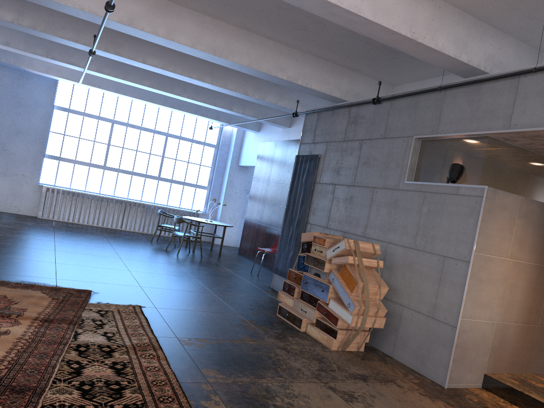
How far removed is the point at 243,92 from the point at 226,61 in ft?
6.44

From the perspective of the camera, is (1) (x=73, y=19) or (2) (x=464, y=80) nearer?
(2) (x=464, y=80)

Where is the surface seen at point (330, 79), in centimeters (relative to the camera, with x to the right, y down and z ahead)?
(63, -220, 766)

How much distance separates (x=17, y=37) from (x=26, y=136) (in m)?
3.94

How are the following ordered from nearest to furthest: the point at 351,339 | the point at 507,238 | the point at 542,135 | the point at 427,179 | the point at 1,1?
the point at 542,135 → the point at 507,238 → the point at 351,339 → the point at 427,179 → the point at 1,1

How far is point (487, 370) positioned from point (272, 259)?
21.7 ft

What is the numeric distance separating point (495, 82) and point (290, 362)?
3.63 m

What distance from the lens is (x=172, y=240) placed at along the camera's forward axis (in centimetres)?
1305

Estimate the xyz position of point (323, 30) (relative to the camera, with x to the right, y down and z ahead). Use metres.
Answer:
(0.43, -2.48, 6.34)

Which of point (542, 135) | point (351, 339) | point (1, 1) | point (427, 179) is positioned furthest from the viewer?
point (1, 1)

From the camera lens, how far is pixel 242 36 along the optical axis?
6.92 meters

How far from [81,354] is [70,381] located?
535mm

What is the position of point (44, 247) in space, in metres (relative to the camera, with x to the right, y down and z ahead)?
(-4.37, 0.59, 8.30)

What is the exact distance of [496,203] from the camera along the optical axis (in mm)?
4966

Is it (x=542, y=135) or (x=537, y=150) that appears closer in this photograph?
(x=542, y=135)

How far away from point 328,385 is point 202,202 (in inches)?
429

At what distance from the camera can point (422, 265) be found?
18.0 ft

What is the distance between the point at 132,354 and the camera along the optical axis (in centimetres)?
408

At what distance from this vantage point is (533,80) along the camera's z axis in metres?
4.59

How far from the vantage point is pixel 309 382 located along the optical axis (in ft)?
14.1

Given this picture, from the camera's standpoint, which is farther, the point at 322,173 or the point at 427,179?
the point at 322,173

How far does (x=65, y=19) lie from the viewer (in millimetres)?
7458

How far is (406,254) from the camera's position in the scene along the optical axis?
5.74m
